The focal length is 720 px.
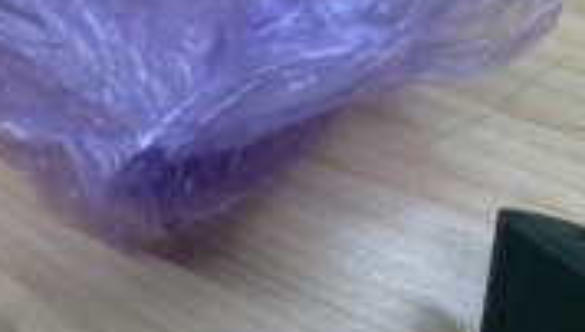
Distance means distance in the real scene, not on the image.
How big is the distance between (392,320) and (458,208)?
23 mm

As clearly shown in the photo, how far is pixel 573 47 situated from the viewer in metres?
0.142

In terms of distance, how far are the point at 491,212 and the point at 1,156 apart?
0.257ft

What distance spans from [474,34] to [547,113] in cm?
2.5

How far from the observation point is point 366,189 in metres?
0.116

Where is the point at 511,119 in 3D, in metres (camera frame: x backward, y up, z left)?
(-0.129, 0.008, -0.036)

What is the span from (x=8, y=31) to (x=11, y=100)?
0.011 m

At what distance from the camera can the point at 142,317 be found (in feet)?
0.325

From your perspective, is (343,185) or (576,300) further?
(343,185)

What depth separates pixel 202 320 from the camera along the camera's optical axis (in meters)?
0.100

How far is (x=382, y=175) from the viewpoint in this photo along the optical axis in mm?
118

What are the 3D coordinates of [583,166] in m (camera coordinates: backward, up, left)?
(-0.126, 0.000, -0.046)

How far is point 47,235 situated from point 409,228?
2.16 inches

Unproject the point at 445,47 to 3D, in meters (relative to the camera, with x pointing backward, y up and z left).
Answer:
(-0.112, 0.017, -0.022)

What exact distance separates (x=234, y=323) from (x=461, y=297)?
0.108ft

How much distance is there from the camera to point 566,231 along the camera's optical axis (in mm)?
84

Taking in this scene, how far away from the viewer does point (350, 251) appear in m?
0.110

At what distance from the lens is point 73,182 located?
10.5 centimetres

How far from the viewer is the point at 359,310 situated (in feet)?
0.343
